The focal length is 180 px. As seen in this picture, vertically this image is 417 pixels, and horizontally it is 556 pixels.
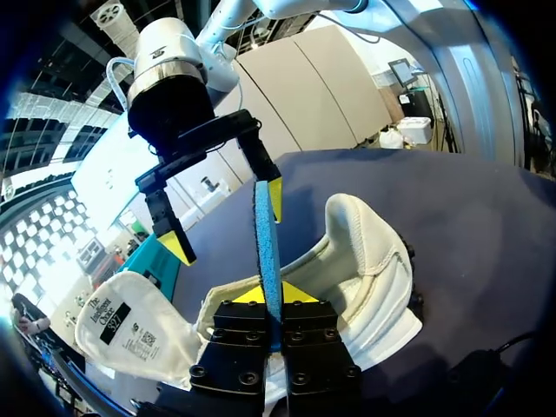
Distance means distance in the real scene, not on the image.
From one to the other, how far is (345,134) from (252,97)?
4.191ft

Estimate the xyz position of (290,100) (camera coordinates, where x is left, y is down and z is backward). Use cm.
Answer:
(-16.5, -131.7, -186.2)

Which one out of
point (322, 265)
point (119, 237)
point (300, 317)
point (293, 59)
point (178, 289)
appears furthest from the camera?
point (119, 237)

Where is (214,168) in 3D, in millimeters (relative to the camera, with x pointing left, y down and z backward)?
(727, -521, -2015)

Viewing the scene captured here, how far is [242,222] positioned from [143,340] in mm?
434

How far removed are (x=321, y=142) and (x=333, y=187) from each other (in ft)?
6.57

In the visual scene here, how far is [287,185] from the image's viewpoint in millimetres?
541

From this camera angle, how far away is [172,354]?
0.291ft

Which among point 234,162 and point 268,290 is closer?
point 268,290

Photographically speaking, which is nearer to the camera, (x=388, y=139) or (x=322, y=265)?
(x=322, y=265)

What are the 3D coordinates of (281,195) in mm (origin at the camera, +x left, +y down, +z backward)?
(-4, -15, -158)

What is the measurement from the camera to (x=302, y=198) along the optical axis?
415 mm

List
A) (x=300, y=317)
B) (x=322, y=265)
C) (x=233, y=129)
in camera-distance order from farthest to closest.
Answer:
(x=233, y=129)
(x=322, y=265)
(x=300, y=317)

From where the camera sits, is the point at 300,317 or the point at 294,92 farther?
the point at 294,92

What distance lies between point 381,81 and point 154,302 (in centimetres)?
304.9

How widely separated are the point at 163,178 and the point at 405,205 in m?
0.30

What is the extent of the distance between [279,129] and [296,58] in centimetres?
100.2

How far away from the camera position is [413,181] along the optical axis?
0.23 meters

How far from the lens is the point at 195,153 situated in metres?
0.15

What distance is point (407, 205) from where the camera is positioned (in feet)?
0.68

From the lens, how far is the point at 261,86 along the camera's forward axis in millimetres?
1729

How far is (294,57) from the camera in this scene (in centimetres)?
165.1

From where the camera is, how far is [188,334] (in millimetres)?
107
